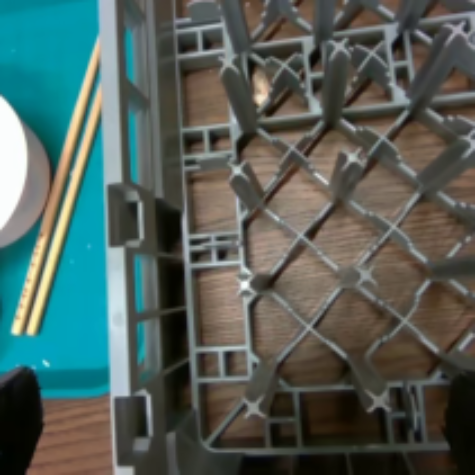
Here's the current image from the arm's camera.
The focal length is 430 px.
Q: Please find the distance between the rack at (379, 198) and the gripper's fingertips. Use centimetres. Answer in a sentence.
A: Right now, the rack at (379, 198) is 20.8 cm from the gripper tips.
